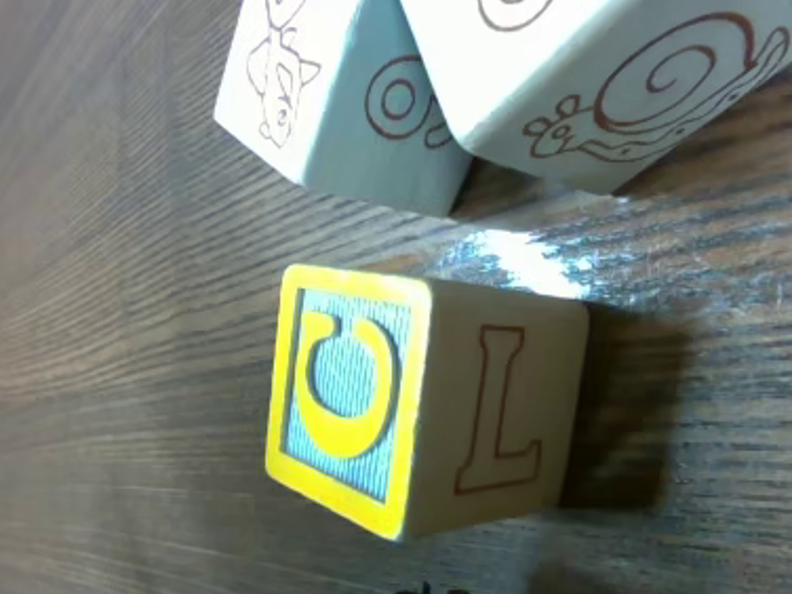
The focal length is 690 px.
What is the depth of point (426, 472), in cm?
7.4
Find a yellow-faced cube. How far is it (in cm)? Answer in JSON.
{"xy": [428, 365], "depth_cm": 7.1}
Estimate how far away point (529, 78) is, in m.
0.063
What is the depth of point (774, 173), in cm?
7.5
